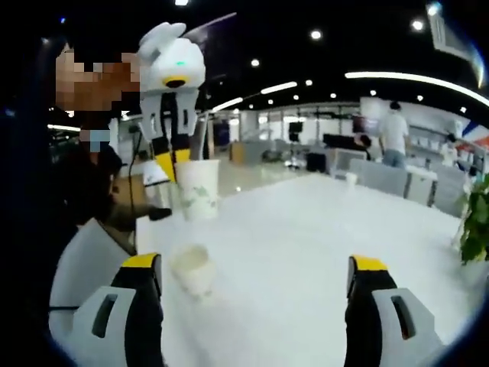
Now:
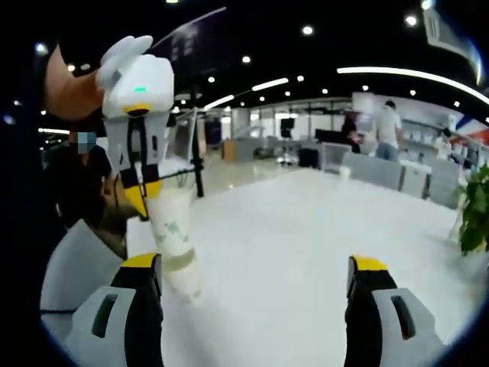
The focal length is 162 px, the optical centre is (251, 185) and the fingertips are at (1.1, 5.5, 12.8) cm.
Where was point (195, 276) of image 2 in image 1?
[207, 275]
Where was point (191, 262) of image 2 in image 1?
[204, 261]
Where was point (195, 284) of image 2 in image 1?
[206, 284]
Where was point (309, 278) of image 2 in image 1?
[313, 281]
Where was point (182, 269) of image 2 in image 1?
[197, 269]
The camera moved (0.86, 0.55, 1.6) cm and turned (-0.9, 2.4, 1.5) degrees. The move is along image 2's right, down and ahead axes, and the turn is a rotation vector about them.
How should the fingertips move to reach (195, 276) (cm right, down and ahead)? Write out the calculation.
In image 1: (207, 275)
Lens distortion: too large to triangulate
Depth by eye ≈ 21.5 cm
Right of the camera ≈ -8.9 cm
Down from the camera ≈ 14.3 cm
From the fingertips = (right, down, depth) − fingertips = (-8.9, 14.3, 21.5) − (1.1, 5.5, 12.8) = (-10.0, 8.8, 8.7) cm
Between the fingers? no
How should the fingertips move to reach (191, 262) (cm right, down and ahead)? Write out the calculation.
In image 1: (204, 261)
Lens distortion: too large to triangulate
Depth by eye ≈ 20.7 cm
Right of the camera ≈ -8.9 cm
Down from the camera ≈ 11.3 cm
From the fingertips = (right, down, depth) − fingertips = (-8.9, 11.3, 20.7) − (1.1, 5.5, 12.8) = (-10.0, 5.8, 7.9) cm
Between the fingers? no
